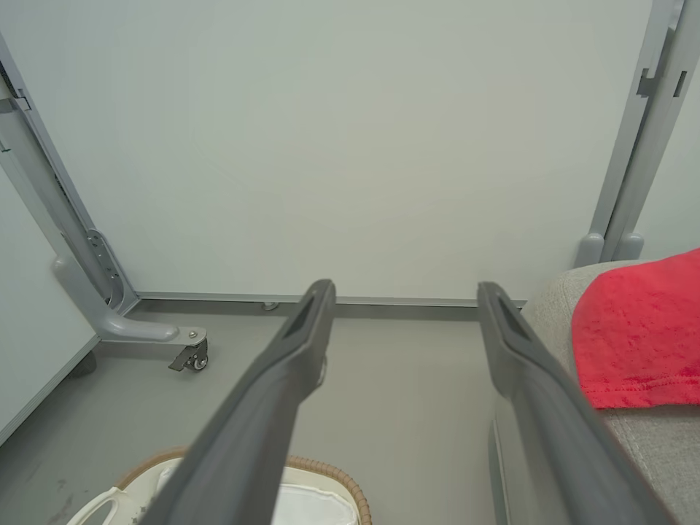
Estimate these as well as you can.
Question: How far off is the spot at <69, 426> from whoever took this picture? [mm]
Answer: 678

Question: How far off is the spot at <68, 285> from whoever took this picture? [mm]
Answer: 674

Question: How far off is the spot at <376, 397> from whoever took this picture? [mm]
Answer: 638

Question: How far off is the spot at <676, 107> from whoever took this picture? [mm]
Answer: 456

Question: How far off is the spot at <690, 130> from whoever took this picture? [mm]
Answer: 466

